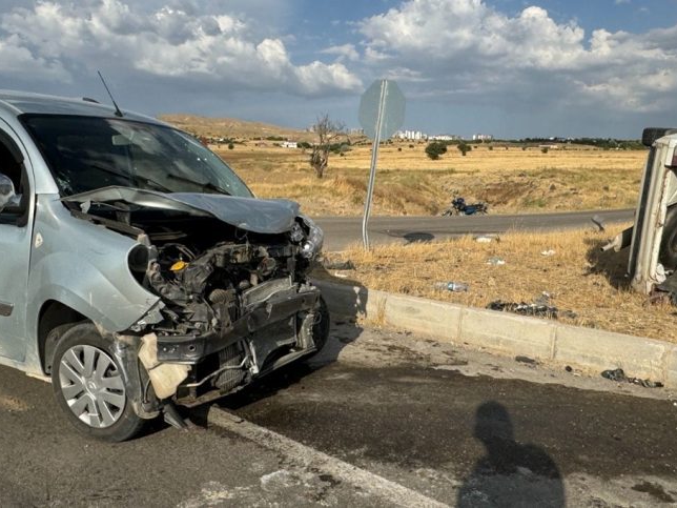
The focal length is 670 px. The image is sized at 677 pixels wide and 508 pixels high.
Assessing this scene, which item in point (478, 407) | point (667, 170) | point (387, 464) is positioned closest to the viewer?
point (387, 464)

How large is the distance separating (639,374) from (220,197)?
3.70 m

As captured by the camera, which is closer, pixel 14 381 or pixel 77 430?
pixel 77 430

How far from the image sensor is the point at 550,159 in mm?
71399

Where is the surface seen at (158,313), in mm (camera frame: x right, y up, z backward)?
(-983, -327, -3713)

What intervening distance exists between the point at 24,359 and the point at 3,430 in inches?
17.3

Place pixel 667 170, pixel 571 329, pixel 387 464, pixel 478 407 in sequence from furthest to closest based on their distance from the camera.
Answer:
pixel 667 170 → pixel 571 329 → pixel 478 407 → pixel 387 464

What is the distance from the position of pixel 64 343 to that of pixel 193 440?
960 millimetres

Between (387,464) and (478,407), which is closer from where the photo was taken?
(387,464)

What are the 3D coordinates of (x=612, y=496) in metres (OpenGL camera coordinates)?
(1.45, -1.28, -3.46)

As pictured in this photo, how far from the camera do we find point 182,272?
388 centimetres

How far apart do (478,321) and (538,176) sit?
127 ft

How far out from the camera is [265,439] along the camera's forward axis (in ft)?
13.5

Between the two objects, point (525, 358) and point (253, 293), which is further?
point (525, 358)

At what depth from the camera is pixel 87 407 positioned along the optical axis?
4060 mm

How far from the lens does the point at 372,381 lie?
17.2 feet

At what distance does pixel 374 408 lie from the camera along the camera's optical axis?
4.65 metres

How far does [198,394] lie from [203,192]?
63.9 inches

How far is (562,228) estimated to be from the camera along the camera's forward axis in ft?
62.4

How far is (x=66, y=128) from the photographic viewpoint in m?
4.73

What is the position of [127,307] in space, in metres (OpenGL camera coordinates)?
(-1.14, -0.29, -3.71)

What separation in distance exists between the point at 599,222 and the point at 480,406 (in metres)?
10.3

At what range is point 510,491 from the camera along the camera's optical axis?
349 cm
